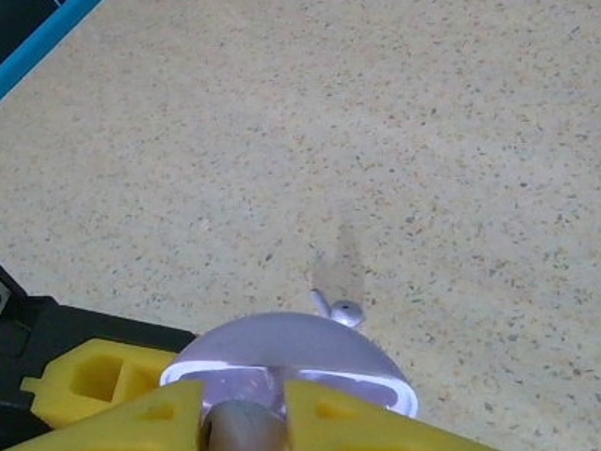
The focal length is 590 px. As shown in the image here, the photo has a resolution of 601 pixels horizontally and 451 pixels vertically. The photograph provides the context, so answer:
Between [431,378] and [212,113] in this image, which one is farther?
[212,113]

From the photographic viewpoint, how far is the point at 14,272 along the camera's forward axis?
42.1 cm

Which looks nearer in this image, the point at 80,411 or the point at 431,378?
the point at 80,411

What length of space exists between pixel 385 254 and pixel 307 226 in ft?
0.175

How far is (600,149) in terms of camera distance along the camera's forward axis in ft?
1.092

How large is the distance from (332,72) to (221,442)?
0.379 meters

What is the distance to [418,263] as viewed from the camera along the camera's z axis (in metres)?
0.327

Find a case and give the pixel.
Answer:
(296,355)

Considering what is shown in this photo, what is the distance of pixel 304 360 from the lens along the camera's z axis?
10.7 cm

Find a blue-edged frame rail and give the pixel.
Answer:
[39, 51]

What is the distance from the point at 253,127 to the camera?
0.430 metres

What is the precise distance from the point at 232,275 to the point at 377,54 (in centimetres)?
19.8

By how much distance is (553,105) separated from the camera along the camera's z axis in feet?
1.178

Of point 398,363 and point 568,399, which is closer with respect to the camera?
point 568,399

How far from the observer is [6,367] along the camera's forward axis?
0.407ft

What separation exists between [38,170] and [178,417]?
0.466m

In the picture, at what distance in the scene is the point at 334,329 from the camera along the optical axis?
0.113m

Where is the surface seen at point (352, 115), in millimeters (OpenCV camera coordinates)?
(35, -76, 406)

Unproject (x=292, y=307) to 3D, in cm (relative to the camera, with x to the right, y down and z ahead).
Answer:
(-0.5, 4.6, 33.5)
